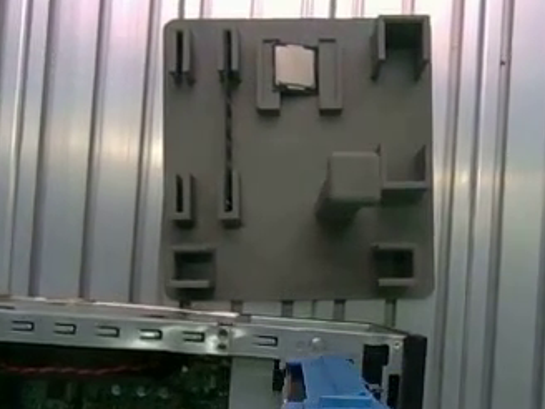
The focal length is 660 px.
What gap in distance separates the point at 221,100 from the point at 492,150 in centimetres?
21.6

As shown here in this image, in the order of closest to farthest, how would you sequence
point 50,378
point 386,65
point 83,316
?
point 83,316 → point 50,378 → point 386,65

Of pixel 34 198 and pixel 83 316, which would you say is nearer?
pixel 83 316

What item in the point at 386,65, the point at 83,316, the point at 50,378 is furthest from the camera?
the point at 386,65

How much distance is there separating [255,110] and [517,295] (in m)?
0.25

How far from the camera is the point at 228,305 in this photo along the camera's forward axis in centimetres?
50.6

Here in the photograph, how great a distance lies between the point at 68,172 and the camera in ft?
1.73

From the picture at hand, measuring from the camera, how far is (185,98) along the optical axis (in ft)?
1.72

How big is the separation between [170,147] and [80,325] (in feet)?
0.69

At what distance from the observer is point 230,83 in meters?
0.52

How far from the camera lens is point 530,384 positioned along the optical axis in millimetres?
497

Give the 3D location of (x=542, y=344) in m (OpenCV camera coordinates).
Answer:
(0.212, 0.110, 0.501)

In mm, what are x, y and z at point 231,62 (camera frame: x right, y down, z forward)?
(-30, -104, 507)

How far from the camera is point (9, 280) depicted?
0.52 metres

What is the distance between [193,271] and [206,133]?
0.356 feet

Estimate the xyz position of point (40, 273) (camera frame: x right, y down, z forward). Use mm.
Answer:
(-181, 54, 518)

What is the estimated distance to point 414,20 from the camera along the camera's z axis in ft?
1.62

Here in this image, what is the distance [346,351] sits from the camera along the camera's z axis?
1.101 feet

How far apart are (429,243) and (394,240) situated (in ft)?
0.09

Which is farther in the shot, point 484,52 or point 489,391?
point 484,52

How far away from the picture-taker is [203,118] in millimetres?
522

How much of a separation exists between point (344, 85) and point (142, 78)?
159 millimetres

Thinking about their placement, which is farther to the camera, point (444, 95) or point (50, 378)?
point (444, 95)
